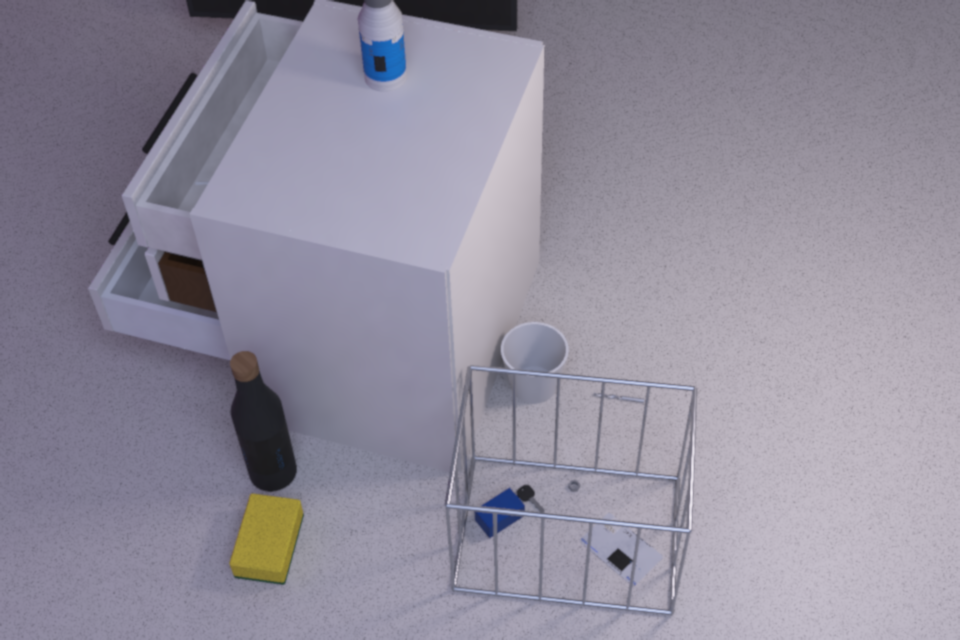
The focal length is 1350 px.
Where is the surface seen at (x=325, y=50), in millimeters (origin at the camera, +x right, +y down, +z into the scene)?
(-179, -312, 1563)

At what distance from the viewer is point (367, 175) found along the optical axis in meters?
1.44

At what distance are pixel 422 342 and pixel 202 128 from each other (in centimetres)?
36.6

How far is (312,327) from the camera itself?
4.947 ft

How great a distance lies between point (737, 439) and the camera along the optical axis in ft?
5.54

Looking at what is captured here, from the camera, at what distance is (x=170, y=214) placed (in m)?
1.45

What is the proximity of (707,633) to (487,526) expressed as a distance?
28.0cm

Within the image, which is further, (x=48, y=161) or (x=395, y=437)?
(x=48, y=161)

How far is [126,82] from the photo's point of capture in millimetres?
2109

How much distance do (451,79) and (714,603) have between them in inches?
26.39

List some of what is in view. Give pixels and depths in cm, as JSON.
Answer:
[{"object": "cup", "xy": [534, 355], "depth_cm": 174.4}, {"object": "sponge", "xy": [267, 539], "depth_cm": 157.6}]

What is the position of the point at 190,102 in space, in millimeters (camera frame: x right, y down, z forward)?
(-328, -246, 1531)

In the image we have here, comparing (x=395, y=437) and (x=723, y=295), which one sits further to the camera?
(x=723, y=295)

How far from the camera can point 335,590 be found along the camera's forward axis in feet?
5.16

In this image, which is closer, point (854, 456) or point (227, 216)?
point (227, 216)

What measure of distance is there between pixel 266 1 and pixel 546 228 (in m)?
0.57

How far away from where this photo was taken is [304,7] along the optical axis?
2053 millimetres

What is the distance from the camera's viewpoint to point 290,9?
205.8 cm
